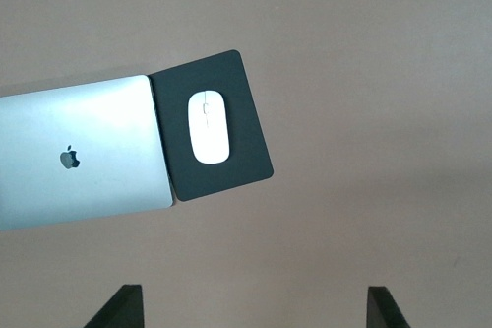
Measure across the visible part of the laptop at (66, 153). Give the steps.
True size ≈ 20.9 cm
Opposite edges: (57, 89), (77, 219)
Size in pixels = √((77 - 57)² + (219 - 89)²) = 132 px
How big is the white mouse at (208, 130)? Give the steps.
True size ≈ 11.2 cm
Opposite edges: (204, 91), (212, 163)
Size in pixels = √((212 - 204)² + (163 - 91)²) = 72 px
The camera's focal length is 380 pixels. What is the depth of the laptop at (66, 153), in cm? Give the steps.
Distance = focal length × true size / size in pixels = 380 × 20.9 / 132 = 60.2 cm
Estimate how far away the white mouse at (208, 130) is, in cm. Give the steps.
Distance = focal length × true size / size in pixels = 380 × 11.2 / 72 = 59.1 cm
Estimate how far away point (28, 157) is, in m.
0.600
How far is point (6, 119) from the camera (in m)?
0.590
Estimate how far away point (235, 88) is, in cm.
59.4
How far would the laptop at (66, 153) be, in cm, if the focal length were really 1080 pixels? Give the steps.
Distance = focal length × true size / size in pixels = 1080 × 20.9 / 132 = 171.0 cm
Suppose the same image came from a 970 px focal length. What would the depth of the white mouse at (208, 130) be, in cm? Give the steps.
Distance = focal length × true size / size in pixels = 970 × 11.2 / 72 = 150.9 cm
